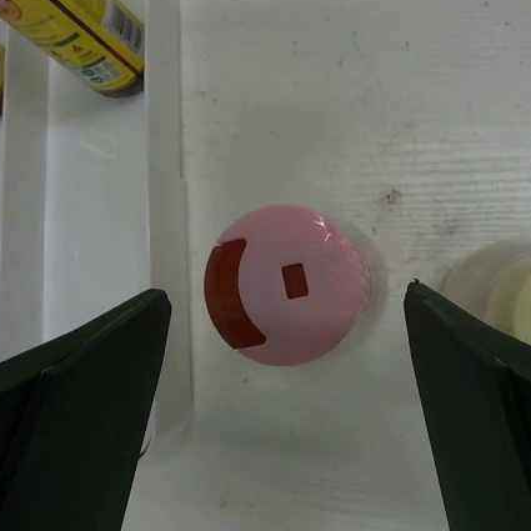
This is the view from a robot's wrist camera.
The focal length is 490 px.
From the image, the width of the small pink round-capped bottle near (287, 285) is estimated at 47 mm.
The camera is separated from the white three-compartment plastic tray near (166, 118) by 249 mm.
